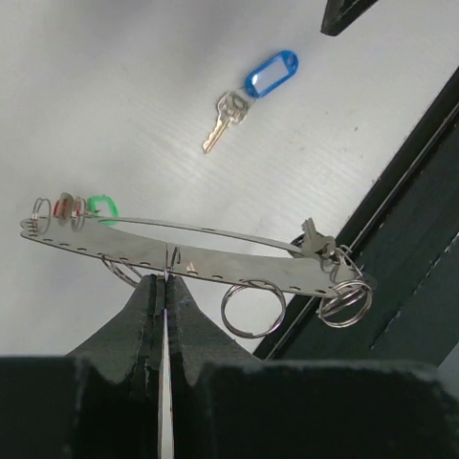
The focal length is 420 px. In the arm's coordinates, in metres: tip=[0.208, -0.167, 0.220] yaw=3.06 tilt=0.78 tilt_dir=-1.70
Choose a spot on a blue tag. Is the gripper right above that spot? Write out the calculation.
Blue tag: pixel (273, 72)
Going straight down, the gripper lands at: (159, 230)
Offset right in the image: about 0.092 m
Offset up in the image: about 0.129 m
Image right, in the arm's axes = (cos(yaw), sin(yaw)) = (cos(3.06), sin(3.06)) = (-0.997, 0.082)
Image up, in the arm's axes = (-sin(yaw), cos(yaw)) = (-0.082, -0.997)
Move = offset right * image right + offset up * image up = 0.092 * (-0.997, 0.082) + 0.129 * (-0.082, -0.997) = (-0.102, -0.121) m
Goal = tip + move = (0.208, -0.167) + (-0.102, -0.121) = (0.106, -0.288) m
Length of the move = sqrt((-0.102)^2 + (-0.121)^2) = 0.158 m
Lined up (within 0.02 m)? 0.158 >= 0.02, so no
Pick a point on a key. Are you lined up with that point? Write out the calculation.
Key: pixel (231, 105)
Going straight down, the gripper lands at: (159, 230)
Offset right in the image: about 0.059 m
Offset up in the image: about 0.103 m
Image right, in the arm's axes = (cos(yaw), sin(yaw)) = (cos(3.06), sin(3.06)) = (-0.997, 0.082)
Image up, in the arm's axes = (-sin(yaw), cos(yaw)) = (-0.082, -0.997)
Move = offset right * image right + offset up * image up = 0.059 * (-0.997, 0.082) + 0.103 * (-0.082, -0.997) = (-0.067, -0.098) m
Goal = tip + move = (0.208, -0.167) + (-0.067, -0.098) = (0.141, -0.265) m
Length of the move = sqrt((-0.067)^2 + (-0.098)^2) = 0.119 m
Lined up (within 0.02 m)? 0.119 >= 0.02, so no
